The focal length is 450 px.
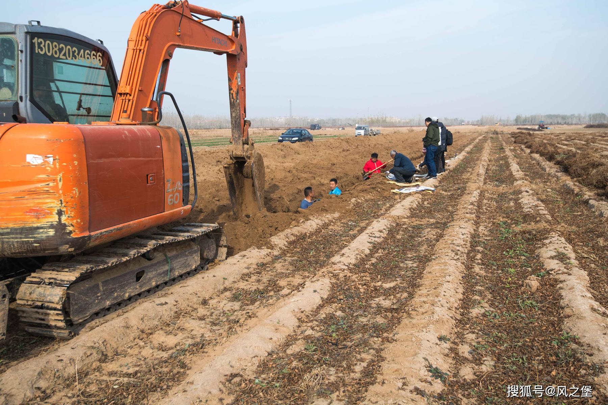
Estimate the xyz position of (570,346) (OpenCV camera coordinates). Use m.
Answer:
(2.50, 1.35, 4.19)

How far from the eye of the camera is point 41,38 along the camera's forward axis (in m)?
4.79

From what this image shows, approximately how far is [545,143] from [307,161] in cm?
1820

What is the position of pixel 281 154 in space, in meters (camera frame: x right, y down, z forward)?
(-1.14, -2.46, 22.62)

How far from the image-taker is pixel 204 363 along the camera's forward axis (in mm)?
4012

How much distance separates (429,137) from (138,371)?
12.7 metres

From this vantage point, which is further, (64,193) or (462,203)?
(462,203)

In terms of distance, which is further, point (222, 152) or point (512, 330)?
point (222, 152)

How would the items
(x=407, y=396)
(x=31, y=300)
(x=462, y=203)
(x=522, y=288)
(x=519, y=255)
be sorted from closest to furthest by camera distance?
(x=407, y=396) → (x=31, y=300) → (x=522, y=288) → (x=519, y=255) → (x=462, y=203)

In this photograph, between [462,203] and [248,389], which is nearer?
[248,389]

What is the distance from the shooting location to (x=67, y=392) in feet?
11.9

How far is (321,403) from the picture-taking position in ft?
11.2

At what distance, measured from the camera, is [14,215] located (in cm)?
395

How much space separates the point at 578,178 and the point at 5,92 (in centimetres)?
1507

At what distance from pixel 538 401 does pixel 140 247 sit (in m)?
4.17

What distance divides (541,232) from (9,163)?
8036mm

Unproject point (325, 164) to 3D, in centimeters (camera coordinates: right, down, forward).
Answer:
(90, -161, 1906)

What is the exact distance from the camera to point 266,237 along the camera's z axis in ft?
25.9

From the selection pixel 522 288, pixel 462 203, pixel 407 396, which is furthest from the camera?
pixel 462 203

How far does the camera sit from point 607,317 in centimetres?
469

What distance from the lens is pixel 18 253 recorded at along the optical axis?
402 centimetres

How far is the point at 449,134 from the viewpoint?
1741 cm

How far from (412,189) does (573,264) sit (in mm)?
6925
